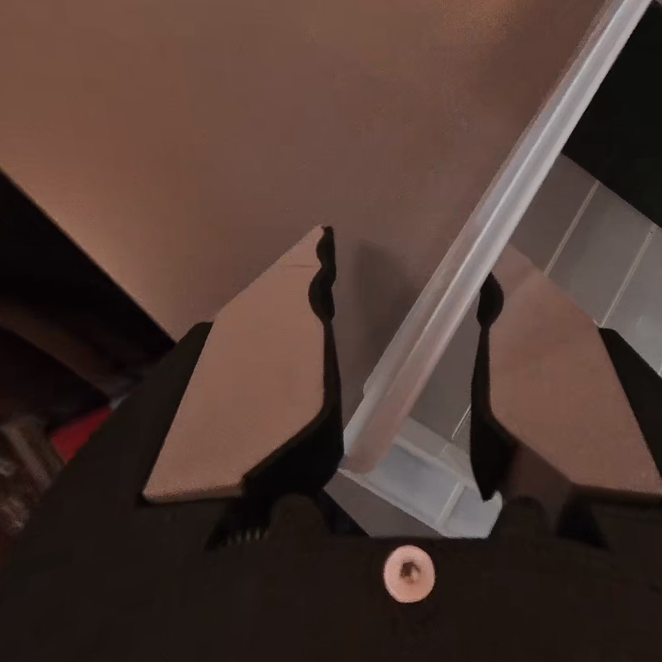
From the spot at [23, 148], how far is the spot at [568, 538] (cm)?
20.1 cm
From the spot at [392, 241], how far is the spot at [428, 120] (cm)?
5.6 cm
From the spot at [452, 263], how far is the spot at [65, 119] (cm)?
15.5 cm
What's the camera's distance to the spot at [392, 241] (cm)?
17.3 cm
